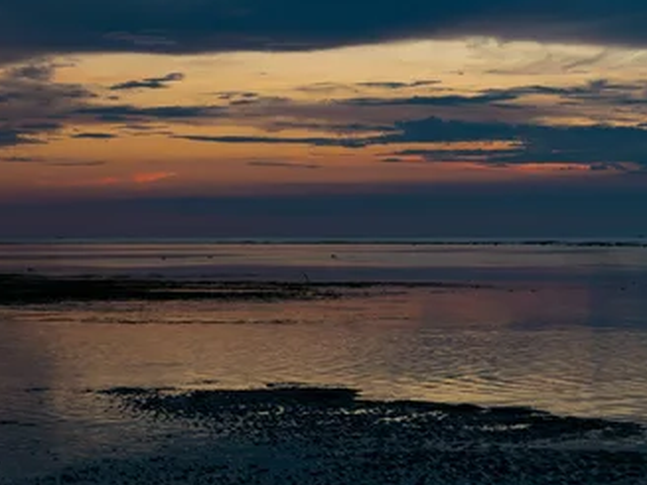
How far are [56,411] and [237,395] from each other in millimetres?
5642

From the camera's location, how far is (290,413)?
99.0 feet

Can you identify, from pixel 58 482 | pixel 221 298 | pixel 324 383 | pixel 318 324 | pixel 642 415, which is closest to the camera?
pixel 58 482

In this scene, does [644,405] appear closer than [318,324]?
Yes

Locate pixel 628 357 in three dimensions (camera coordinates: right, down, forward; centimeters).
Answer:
(1134, 432, 4357)

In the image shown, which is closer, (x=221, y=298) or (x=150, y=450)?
(x=150, y=450)

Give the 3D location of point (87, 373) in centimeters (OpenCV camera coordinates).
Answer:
(-793, 443, 3775)

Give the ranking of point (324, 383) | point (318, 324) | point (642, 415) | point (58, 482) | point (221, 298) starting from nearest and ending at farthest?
point (58, 482), point (642, 415), point (324, 383), point (318, 324), point (221, 298)

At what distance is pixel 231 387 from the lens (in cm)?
3511

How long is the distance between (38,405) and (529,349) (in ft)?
72.4

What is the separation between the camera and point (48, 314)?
6158cm

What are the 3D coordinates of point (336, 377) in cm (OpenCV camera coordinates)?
(41, 448, 3776)

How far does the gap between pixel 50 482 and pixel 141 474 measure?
6.06 feet

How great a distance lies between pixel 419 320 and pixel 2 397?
30.5 m

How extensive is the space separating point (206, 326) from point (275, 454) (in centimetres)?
3100

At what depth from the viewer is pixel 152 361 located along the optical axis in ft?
135

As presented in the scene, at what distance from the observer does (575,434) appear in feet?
89.5

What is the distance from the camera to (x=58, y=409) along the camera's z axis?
1200 inches

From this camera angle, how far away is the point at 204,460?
24.0 metres

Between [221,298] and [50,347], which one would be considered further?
[221,298]

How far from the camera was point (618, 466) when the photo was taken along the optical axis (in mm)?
23693

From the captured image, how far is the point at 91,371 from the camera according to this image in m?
38.2

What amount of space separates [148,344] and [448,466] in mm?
25632
